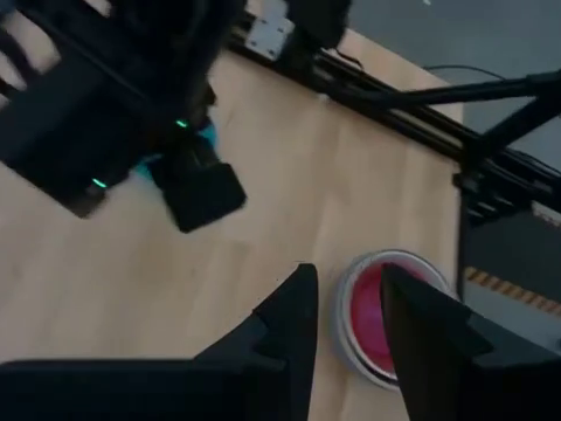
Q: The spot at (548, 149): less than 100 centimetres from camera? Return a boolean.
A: false
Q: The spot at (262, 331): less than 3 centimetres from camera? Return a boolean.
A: false
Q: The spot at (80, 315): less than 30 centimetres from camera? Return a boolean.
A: false
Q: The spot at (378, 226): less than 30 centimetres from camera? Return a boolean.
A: false
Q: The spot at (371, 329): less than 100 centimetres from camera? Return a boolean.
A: true
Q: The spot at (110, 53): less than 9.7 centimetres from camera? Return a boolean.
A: false
